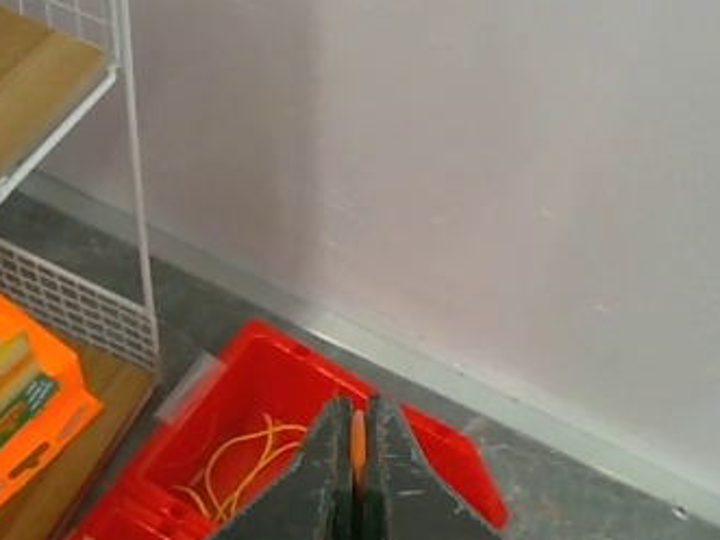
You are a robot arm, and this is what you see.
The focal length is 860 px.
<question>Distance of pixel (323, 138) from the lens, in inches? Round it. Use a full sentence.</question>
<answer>Relative to the camera, pixel (323, 138) sits at a depth of 19 in.</answer>
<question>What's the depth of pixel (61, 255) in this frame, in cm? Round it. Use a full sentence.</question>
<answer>The camera is separated from pixel (61, 255) by 58 cm.</answer>
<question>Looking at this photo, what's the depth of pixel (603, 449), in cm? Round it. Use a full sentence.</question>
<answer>Pixel (603, 449) appears at a camera distance of 56 cm.</answer>
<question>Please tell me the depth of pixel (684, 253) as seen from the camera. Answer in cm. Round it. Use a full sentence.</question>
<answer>Pixel (684, 253) appears at a camera distance of 44 cm.</answer>
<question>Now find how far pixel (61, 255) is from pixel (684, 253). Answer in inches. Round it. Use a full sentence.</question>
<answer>In the real scene, pixel (684, 253) and pixel (61, 255) are separated by 16 in, point to point.</answer>
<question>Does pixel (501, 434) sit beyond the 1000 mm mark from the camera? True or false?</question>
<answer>False</answer>
